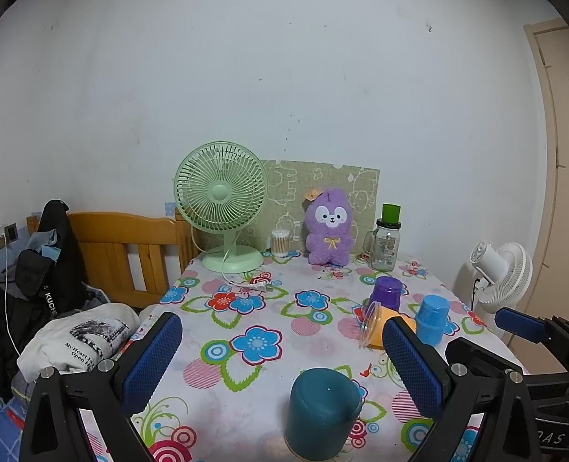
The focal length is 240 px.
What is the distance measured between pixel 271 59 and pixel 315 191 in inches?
17.67

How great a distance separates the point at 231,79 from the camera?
0.630 meters

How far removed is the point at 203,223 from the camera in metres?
0.549

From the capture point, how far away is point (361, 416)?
222 millimetres

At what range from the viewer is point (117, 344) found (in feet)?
1.454

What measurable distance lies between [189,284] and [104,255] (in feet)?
1.644

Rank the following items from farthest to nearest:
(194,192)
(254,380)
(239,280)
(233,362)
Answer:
(239,280), (194,192), (233,362), (254,380)

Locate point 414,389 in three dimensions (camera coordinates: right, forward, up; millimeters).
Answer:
(51, 69, -61)

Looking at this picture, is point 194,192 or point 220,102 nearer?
point 194,192

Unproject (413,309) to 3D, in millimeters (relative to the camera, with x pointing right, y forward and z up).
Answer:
(282, 455, -167)

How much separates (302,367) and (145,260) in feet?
2.237

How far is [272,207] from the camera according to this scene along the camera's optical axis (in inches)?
29.47

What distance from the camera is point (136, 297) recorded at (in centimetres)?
78.0

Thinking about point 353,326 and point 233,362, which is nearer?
point 233,362

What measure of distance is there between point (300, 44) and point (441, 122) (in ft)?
1.806

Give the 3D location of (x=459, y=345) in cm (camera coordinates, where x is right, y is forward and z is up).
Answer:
(10.2, 10.2, -6.4)

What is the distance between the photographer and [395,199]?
2.444 ft

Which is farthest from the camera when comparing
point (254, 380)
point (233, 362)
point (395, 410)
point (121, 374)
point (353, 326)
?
point (353, 326)

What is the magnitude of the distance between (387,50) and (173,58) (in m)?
0.713

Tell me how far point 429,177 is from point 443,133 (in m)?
0.183

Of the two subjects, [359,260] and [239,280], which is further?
[359,260]

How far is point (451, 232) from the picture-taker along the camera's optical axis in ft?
2.545

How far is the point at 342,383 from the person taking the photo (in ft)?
0.557
